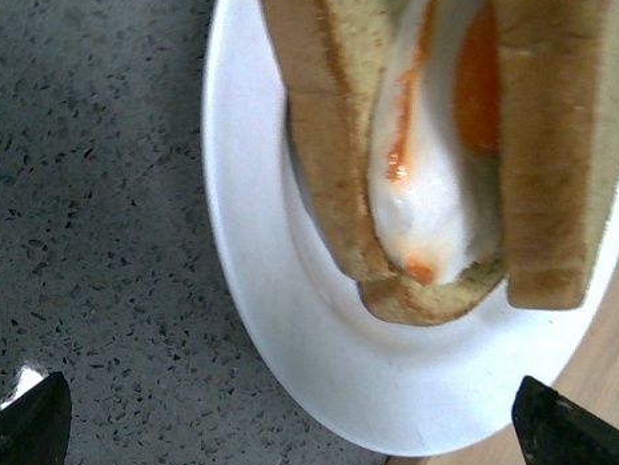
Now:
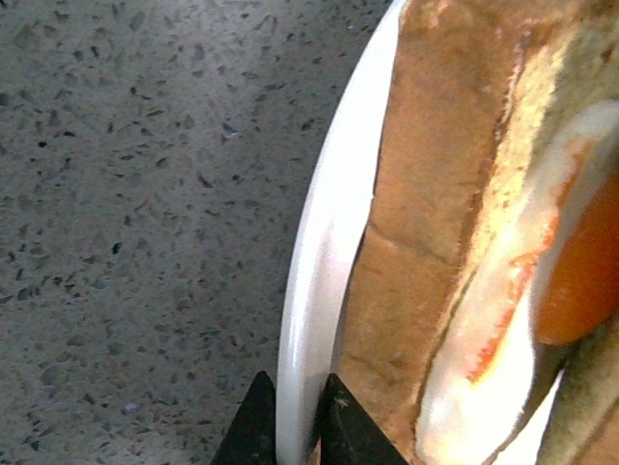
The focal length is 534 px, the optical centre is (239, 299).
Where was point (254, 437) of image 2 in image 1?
on the gripper
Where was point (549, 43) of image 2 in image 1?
out of view
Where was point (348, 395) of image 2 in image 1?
on the gripper
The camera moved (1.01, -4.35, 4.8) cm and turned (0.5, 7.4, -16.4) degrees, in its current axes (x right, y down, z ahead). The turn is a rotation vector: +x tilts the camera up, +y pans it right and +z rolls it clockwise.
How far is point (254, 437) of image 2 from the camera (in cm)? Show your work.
In image 1: it moves with the camera, so can't triangulate
Depth by eye ~ 7.8 cm
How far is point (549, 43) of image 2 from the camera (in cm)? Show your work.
In image 1: out of view, so can't triangulate
Depth by eye ~ 7.4 cm
